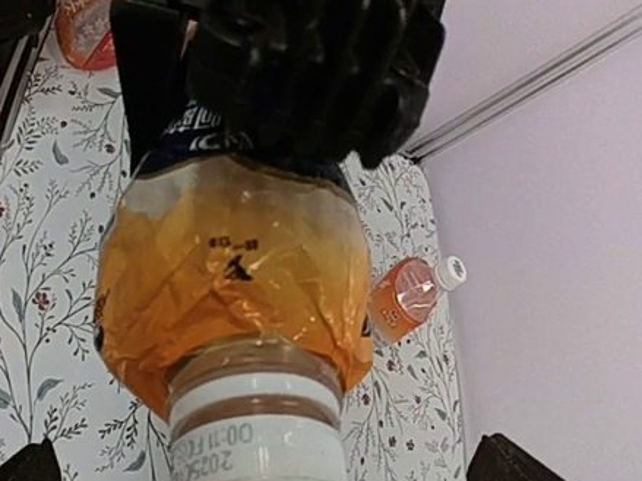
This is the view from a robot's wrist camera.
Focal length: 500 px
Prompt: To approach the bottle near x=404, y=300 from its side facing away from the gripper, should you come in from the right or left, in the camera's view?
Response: right

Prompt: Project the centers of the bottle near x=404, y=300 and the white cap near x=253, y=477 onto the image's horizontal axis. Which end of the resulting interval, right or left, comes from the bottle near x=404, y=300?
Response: right

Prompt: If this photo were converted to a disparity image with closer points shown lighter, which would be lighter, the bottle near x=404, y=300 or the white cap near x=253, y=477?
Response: the white cap

